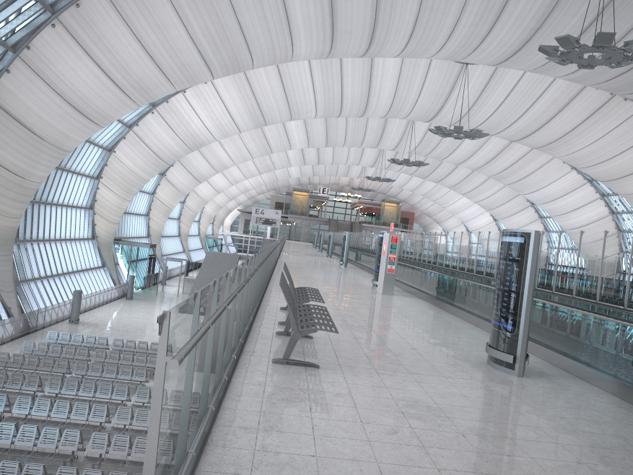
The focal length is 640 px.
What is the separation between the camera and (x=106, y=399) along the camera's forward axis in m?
21.3

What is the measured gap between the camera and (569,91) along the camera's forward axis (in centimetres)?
4402

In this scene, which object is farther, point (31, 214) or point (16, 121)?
point (31, 214)

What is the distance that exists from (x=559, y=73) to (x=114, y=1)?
2329cm

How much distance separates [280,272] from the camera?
2323 centimetres

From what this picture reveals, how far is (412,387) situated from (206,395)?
2.81 m

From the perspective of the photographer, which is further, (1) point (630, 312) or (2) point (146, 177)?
(2) point (146, 177)

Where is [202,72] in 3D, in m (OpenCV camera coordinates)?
(-5.63, -8.15, 31.64)

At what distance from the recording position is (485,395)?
683cm

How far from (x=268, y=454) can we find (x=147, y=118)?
4310 cm

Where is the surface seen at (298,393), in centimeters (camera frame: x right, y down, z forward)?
(-17, 145, 597)

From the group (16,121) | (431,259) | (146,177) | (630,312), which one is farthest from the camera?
(146,177)

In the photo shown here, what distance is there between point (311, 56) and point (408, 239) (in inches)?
441

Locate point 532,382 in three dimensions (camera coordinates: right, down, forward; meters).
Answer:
(2.67, 1.79, 7.89)

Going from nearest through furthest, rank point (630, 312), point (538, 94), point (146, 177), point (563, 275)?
point (630, 312) → point (563, 275) → point (538, 94) → point (146, 177)

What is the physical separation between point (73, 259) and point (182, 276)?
11.9 metres

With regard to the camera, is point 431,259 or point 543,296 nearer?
point 543,296

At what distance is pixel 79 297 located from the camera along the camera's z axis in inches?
1417

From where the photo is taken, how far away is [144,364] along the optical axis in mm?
25790

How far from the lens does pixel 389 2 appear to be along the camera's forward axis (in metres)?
28.1

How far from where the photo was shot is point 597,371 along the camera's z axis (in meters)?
8.12

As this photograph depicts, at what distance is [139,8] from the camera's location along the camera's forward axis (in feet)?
86.3

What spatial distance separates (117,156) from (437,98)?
77.4ft
